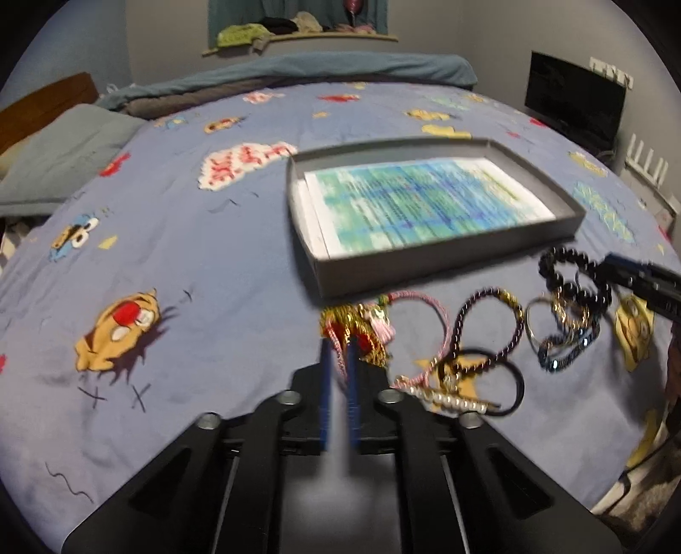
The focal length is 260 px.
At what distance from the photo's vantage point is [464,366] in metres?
0.140

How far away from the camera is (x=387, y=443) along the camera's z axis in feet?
0.206

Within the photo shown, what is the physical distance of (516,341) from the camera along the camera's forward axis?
14.3 cm

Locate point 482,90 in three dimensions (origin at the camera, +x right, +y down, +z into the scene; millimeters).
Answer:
(1203, -1617, 1536)

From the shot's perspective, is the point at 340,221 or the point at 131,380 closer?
the point at 131,380

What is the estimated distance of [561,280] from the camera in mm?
156

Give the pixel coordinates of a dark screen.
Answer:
(574, 102)

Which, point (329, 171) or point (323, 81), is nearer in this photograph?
point (329, 171)

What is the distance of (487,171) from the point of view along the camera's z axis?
0.977ft

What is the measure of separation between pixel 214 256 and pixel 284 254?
0.066m

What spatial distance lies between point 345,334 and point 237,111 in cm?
75.2

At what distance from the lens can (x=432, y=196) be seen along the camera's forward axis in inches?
10.10

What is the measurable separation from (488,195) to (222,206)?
0.992ft

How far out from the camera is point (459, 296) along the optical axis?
17.0cm

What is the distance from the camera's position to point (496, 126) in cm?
48.2

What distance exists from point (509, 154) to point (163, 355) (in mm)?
440

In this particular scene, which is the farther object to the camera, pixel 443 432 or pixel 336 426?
pixel 336 426

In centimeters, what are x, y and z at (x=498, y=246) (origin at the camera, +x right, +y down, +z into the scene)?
(12.4, -2.7, 17.8)
